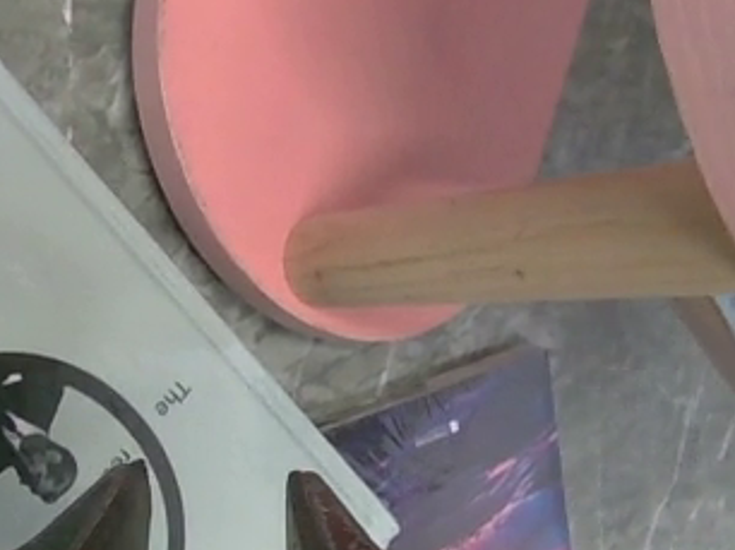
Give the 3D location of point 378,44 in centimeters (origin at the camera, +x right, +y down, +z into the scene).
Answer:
(0.3, -8.0, 34.1)

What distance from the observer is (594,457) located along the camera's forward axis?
18.64 inches

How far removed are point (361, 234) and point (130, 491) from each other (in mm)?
164

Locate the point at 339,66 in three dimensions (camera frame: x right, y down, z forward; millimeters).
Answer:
(-10, -70, 328)

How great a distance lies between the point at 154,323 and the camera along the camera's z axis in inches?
10.44

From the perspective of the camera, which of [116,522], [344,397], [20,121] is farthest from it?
[344,397]

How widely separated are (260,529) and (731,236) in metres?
0.161

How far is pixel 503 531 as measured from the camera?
390 millimetres

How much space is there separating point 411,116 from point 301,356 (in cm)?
9.5

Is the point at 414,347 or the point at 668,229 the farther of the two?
the point at 414,347

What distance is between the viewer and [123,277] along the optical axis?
0.260 meters

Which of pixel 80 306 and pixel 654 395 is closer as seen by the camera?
pixel 80 306

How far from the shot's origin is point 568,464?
0.457m

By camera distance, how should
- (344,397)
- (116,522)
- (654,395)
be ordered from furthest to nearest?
(654,395), (344,397), (116,522)

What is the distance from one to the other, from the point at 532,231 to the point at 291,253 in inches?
3.61

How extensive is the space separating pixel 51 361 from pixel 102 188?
5.0 cm

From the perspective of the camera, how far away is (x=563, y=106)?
1.522ft

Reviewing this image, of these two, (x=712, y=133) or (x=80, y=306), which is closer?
(x=712, y=133)

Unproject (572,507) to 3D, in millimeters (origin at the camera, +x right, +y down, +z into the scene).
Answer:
(98, 113, 459)

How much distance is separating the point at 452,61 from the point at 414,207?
11.5cm

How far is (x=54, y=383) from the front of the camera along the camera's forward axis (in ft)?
0.795

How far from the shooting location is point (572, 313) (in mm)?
464

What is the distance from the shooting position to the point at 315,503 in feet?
0.399
